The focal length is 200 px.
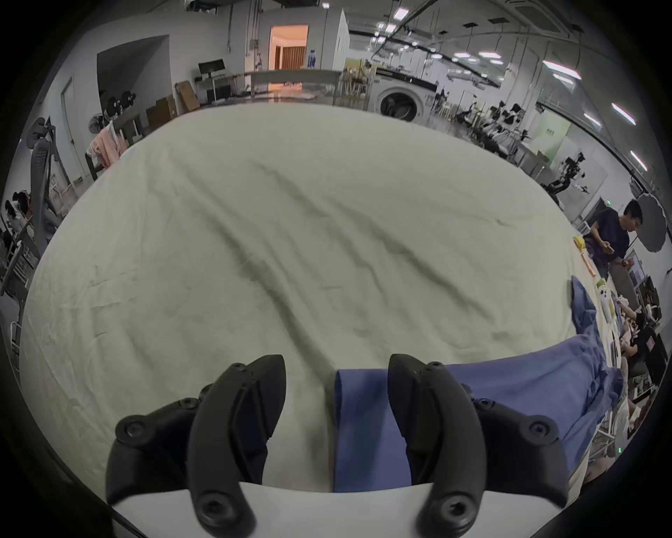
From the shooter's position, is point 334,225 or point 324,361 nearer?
point 324,361

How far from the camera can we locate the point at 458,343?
0.15 metres

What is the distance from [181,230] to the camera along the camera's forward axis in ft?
0.55

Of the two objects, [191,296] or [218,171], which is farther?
[218,171]

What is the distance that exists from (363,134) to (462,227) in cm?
31.7

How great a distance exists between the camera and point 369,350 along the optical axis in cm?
13.6

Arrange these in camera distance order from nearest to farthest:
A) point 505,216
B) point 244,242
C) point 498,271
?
point 244,242
point 498,271
point 505,216

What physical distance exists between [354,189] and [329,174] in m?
0.05

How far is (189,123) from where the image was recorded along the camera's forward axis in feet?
1.31

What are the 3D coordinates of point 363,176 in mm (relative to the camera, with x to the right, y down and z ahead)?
(38, -135, 264)

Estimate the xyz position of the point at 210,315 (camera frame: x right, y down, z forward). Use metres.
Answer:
(-0.096, 0.035, 0.130)

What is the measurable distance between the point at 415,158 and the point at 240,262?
0.38 m

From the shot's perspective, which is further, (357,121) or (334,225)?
(357,121)

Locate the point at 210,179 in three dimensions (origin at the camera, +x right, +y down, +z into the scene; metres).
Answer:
(-0.174, -0.125, 0.219)

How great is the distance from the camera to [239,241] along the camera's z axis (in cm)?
16.9

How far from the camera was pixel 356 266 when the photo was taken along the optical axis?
0.574 ft

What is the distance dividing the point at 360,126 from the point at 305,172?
12.61 inches

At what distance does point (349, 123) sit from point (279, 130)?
199 millimetres

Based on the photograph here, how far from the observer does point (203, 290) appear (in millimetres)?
139

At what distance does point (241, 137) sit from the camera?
0.31 m

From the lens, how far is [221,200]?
19.7 cm

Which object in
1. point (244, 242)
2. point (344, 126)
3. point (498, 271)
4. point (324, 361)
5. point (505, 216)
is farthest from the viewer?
point (344, 126)

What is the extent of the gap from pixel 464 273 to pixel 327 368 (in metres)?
0.17
